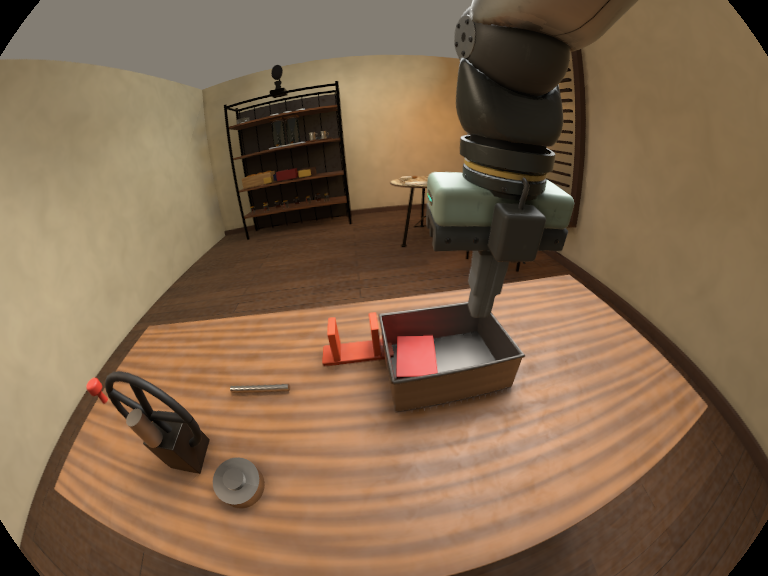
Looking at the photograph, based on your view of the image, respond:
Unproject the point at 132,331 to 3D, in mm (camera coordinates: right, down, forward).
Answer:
(-2702, 467, 1985)

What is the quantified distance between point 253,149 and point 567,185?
4.682 metres

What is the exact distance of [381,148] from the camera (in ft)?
14.336

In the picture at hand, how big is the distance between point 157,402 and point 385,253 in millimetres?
2824

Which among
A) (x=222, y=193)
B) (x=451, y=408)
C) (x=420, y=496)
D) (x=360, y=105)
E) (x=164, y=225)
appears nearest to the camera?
(x=420, y=496)

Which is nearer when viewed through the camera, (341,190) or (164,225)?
(164,225)

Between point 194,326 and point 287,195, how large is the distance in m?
4.224

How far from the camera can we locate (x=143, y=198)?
2270 millimetres

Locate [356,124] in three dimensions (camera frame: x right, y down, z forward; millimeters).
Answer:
(-479, -2846, 4100)

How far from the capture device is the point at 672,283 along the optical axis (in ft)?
3.999

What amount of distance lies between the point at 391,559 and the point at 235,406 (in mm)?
419

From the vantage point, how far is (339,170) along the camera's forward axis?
4.326m

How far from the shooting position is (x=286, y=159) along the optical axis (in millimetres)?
4089

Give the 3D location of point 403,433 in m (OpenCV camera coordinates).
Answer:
(0.034, 0.252, 0.421)

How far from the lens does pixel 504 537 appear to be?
23.5 centimetres

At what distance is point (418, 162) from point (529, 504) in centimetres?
505.4

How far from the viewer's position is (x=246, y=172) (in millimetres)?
4069

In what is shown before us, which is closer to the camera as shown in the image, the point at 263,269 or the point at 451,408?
the point at 451,408

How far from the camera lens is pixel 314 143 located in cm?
371.1

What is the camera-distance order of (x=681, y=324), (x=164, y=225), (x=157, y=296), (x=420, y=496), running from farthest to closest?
(x=164, y=225) → (x=157, y=296) → (x=681, y=324) → (x=420, y=496)

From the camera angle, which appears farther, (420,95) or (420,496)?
(420,95)

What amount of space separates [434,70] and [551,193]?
17.341ft

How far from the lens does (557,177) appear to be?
2.450 metres
